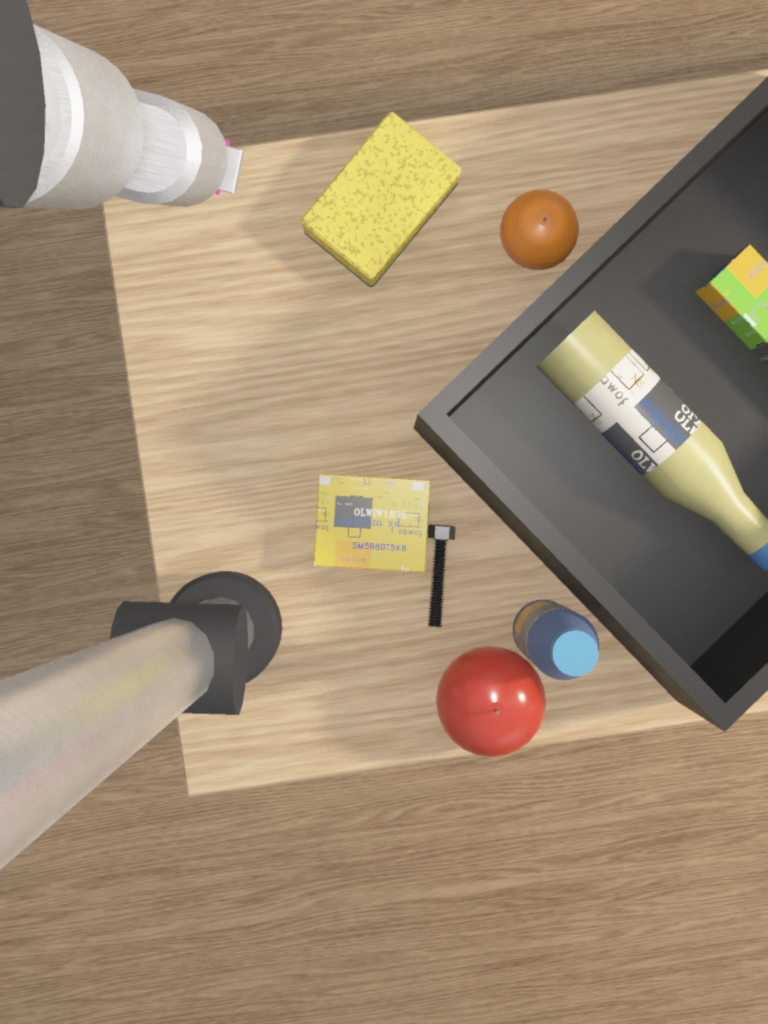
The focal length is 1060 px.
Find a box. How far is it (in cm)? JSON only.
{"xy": [372, 522], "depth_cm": 81.4}
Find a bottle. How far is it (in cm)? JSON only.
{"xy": [654, 431], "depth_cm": 78.0}
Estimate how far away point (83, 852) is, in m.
1.526
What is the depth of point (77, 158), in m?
0.383
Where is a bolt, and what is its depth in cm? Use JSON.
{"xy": [438, 570], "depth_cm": 82.8}
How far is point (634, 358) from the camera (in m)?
0.789
